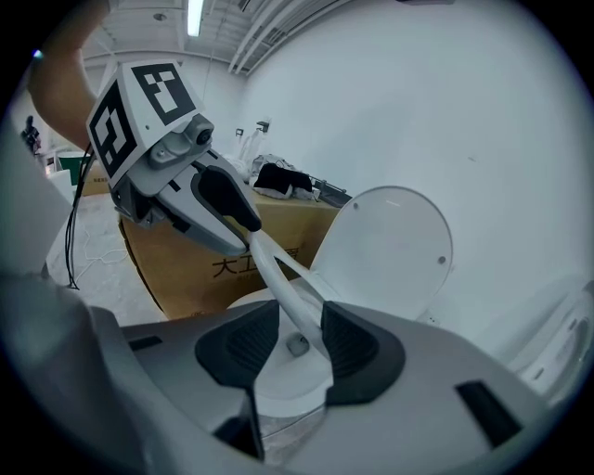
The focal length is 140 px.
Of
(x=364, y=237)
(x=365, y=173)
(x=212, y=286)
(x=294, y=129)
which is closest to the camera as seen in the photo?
(x=364, y=237)

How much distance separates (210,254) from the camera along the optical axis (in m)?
0.380

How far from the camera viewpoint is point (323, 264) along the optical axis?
505mm

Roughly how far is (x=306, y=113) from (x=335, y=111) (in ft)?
0.984

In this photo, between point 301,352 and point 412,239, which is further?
point 301,352

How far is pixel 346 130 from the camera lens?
0.637 meters

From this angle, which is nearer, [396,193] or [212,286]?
[396,193]

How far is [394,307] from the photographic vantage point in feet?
1.037

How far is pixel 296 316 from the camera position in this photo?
9.9 cm

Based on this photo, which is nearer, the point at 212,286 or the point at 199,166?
the point at 199,166

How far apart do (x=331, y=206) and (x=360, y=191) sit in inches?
6.45

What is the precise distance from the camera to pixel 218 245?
0.362ft

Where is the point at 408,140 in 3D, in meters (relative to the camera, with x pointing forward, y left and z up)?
(0.422, -0.443, 0.385)

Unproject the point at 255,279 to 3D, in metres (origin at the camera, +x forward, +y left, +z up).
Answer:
(0.546, 0.185, -0.187)

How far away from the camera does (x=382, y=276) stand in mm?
348

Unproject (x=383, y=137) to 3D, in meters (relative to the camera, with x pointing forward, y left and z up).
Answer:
(0.500, -0.374, 0.436)

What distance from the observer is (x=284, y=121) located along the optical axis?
3.560 feet

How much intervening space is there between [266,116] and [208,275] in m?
1.829

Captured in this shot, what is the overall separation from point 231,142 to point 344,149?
2.983 m

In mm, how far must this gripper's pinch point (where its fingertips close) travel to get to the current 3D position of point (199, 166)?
148

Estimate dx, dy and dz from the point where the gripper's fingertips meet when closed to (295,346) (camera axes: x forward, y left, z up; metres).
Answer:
(0.407, 0.015, -0.435)

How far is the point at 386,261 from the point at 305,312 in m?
0.334

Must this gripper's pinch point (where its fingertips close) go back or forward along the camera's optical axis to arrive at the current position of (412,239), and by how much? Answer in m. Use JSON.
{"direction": "forward", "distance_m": 0.187}

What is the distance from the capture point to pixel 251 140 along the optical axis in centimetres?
112.4

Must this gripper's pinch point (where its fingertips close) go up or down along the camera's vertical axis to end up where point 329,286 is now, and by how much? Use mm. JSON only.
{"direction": "down", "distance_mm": 135}

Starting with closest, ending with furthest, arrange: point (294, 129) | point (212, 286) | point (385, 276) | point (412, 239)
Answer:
1. point (412, 239)
2. point (385, 276)
3. point (212, 286)
4. point (294, 129)

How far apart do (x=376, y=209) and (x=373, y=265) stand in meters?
0.162
